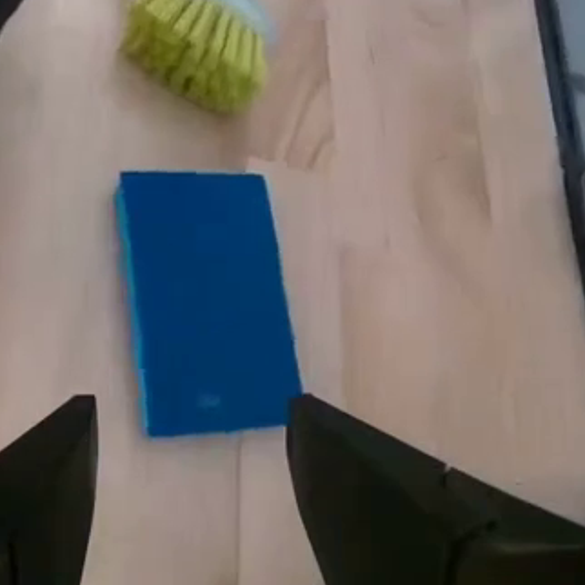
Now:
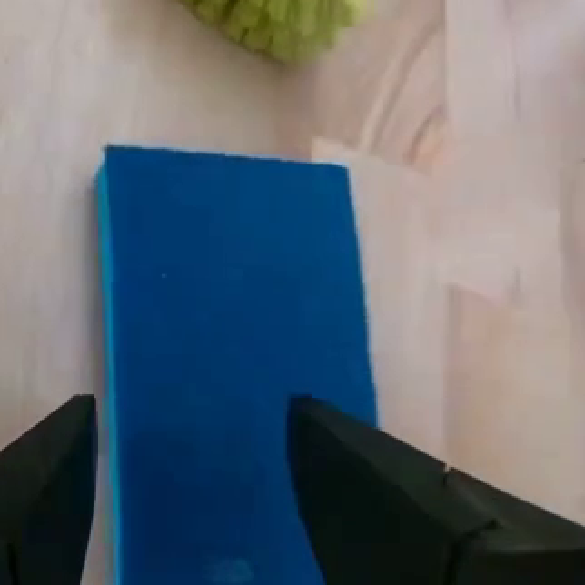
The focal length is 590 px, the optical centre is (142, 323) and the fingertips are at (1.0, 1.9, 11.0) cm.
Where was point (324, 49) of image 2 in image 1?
[248, 103]
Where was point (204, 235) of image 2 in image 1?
[182, 220]
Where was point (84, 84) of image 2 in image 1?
[103, 136]
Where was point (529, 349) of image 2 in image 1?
[397, 284]
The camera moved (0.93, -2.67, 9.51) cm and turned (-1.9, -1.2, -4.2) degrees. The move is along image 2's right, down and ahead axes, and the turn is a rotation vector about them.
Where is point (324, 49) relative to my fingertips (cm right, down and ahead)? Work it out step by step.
In image 1: (248, 103)
Lens distortion: small
With the camera's turn undone = (248, 103) rotated by (1.9, 1.2, 4.2) degrees = (279, 88)
Shift in x = 279 - 324 = -45 px
Pixels from centre = 279 - 142 = 137 px
Depth = (focal length × move right - pixels from centre × move ahead) / shift = (590 × 0.93 - 137 × 9.51) / (-45) = (548.7 - 1302.87) / (-45) = -754.17 / (-45) = 16.8 cm
Right of the camera = (x - centre x) × depth / focal length = (324 - 142) × 16.8 / 590 = 5.2 cm
Down from the camera = (y - centre y) × depth / focal length = (49 - 323) × 16.8 / 590 = -7.8 cm
Offset = (right, down, depth) - fingertips = (5.2, -7.8, 16.8) - (1.0, 1.9, 11.0) = (4.2, -9.7, 5.8) cm
Between the fingers? no
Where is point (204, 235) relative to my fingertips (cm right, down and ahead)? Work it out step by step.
In image 1: (182, 220)
Lens distortion: small
With the camera's turn undone = (182, 220) rotated by (1.9, 1.2, 4.2) degrees = (203, 203)
Shift in y = 203 - 235 = -32 px
Pixels from centre = 203 - 323 = -120 px
Depth = (focal length × move down - pixels from centre × move ahead) / shift = (590 × (-2.67) - (-120) × 9.51) / (-32) = (-1575.3 - (-1141.2)) / (-32) = -434.1 / (-32) = 13.6 cm
Right of the camera = (x - centre x) × depth / focal length = (204 - 142) × 13.6 / 590 = 1.4 cm
Down from the camera = (y - centre y) × depth / focal length = (235 - 323) × 13.6 / 590 = -2.0 cm
Offset = (right, down, depth) - fingertips = (1.4, -2.0, 13.6) - (1.0, 1.9, 11.0) = (0.4, -3.9, 2.6) cm
Between the fingers? no
